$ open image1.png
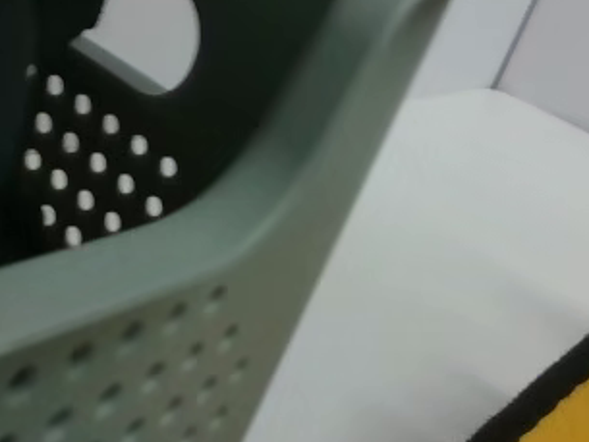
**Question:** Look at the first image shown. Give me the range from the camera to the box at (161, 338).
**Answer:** Roughly 17.1 centimetres.

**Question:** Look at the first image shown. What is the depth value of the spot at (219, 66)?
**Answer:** Roughly 26.4 centimetres.

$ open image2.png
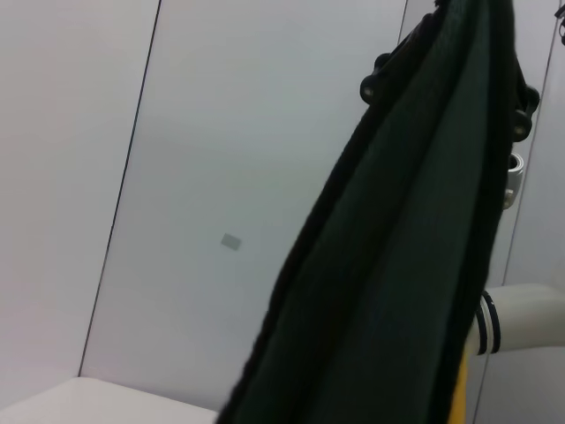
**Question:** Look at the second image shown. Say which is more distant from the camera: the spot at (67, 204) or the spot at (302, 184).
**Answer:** The spot at (302, 184).

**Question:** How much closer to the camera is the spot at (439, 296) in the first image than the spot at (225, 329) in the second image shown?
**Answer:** 31.6 centimetres.

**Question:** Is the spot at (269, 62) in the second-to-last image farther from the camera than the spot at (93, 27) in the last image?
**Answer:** No.

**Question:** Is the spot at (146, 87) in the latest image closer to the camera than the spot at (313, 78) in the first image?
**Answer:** No.

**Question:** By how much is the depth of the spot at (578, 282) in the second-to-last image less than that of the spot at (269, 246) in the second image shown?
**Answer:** 24.3 centimetres.

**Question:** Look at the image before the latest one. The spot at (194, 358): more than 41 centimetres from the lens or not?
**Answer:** No.

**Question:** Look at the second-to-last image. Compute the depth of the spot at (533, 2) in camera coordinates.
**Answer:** Roughly 88.0 centimetres.

